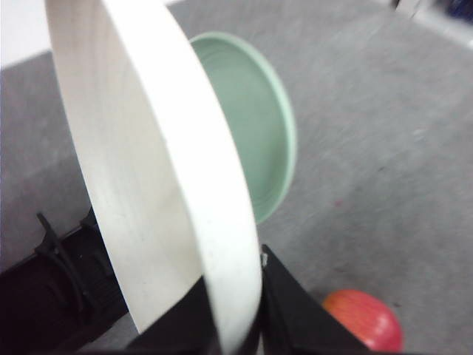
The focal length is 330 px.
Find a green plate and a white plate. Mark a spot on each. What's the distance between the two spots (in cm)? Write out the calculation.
Green plate: at (251, 126), depth: about 34.9 cm
White plate: at (148, 171), depth: about 18.7 cm
Offset in the image plane: about 7.8 cm
Depth offset = 34.9 - 18.7 = 16.2 cm
Total distance = sqrt(offset in the image plane^2 + depth offset^2) = sqrt(7.8^2 + 16.2^2) = 18.0 cm
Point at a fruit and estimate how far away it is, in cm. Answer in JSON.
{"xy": [363, 319], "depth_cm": 29.0}
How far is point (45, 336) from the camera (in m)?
0.316
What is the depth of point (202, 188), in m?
0.075
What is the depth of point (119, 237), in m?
0.231
